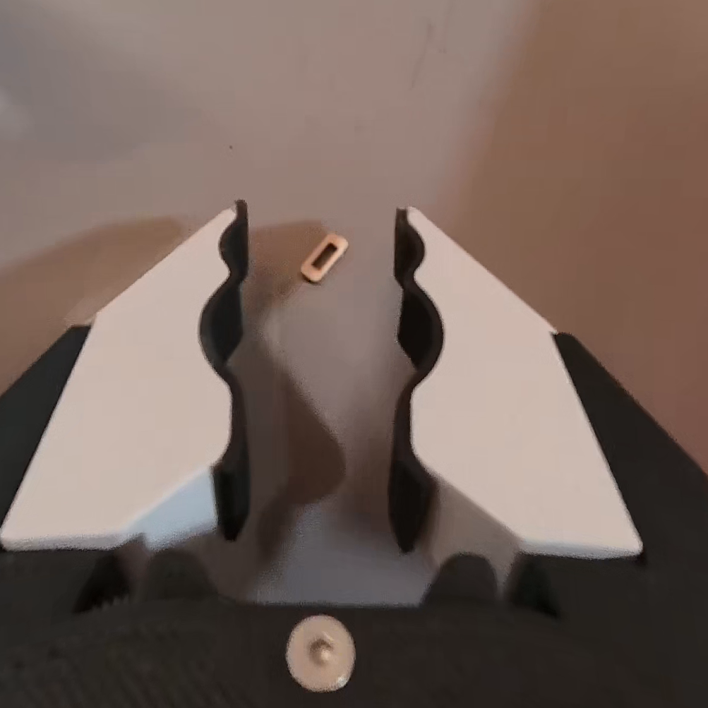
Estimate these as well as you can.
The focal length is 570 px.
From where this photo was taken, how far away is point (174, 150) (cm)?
Somewhere near 17.3cm.
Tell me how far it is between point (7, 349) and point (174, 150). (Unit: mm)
Around 78mm, point to point.
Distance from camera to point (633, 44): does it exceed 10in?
no
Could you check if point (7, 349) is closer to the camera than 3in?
no
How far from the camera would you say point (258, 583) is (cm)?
The depth is 15.3cm.
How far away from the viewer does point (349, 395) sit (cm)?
Maybe 16.3cm.
